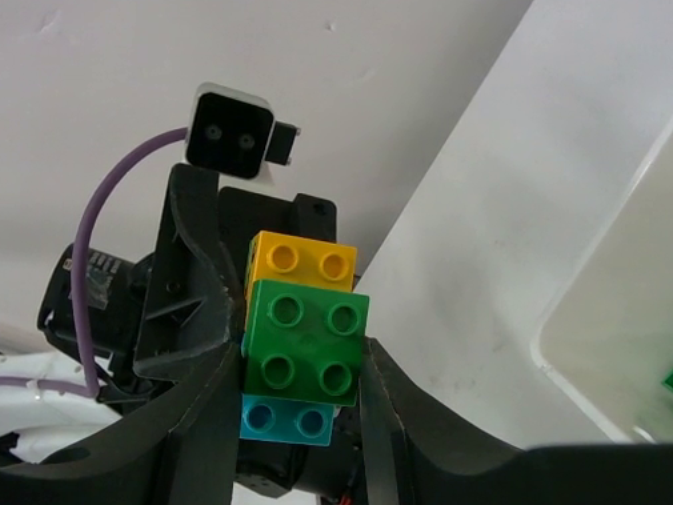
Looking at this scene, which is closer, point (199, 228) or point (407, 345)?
point (199, 228)

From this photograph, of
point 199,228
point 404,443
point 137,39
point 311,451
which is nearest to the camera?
point 404,443

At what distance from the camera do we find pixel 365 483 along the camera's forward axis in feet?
1.545

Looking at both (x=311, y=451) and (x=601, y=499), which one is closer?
(x=601, y=499)

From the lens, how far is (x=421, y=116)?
0.668m

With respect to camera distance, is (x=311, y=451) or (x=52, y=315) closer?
(x=52, y=315)

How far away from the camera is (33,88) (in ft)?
1.910

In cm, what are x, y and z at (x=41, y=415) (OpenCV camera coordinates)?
(-24.3, 13.4, 41.8)

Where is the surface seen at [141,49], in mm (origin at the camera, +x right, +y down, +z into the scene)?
(-214, -222, 583)

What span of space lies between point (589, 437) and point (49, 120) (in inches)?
24.40

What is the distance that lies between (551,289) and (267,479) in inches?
11.06

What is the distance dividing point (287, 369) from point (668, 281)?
0.582 feet

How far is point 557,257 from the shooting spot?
37.1 cm

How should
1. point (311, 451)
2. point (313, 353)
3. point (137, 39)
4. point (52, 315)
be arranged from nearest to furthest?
point (313, 353), point (52, 315), point (311, 451), point (137, 39)

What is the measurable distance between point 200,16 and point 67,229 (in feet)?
1.029

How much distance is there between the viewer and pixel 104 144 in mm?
625

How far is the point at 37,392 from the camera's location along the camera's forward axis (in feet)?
1.314

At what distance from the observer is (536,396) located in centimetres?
33.9

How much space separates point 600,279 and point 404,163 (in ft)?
1.607

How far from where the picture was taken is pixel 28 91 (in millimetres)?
583

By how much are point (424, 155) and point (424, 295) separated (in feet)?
0.792

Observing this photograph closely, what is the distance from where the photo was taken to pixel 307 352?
0.143m

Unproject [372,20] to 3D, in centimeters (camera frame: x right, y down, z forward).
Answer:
(4.0, -26.0, 60.5)
